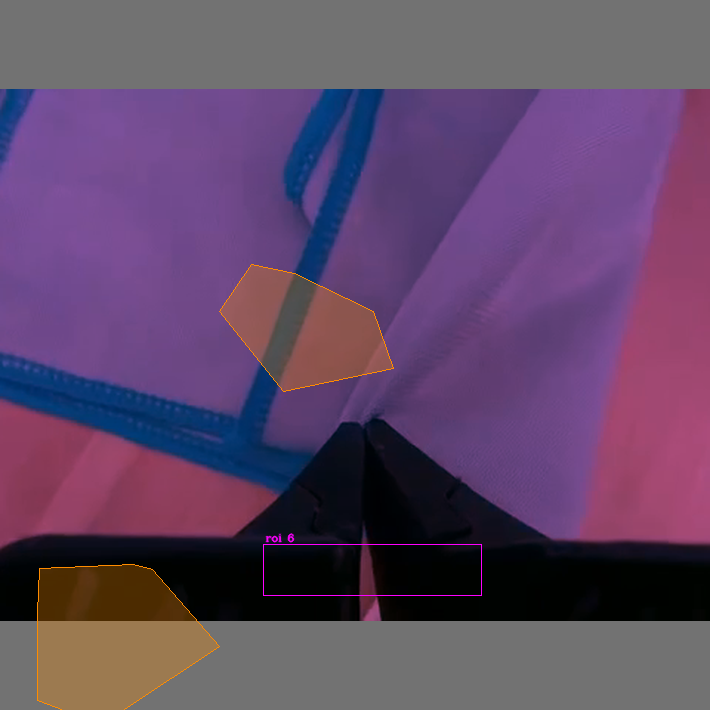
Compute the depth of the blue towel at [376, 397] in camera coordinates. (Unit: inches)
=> 4.6 in.
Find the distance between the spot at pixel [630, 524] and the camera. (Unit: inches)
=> 5.2 in.
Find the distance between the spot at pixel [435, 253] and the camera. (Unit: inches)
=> 4.9 in.
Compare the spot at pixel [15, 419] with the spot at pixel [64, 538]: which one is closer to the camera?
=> The spot at pixel [64, 538].
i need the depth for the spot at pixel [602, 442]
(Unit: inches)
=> 5.3 in.
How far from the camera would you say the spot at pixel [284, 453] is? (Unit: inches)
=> 4.7 in.
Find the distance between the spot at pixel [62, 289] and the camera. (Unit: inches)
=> 4.7 in.
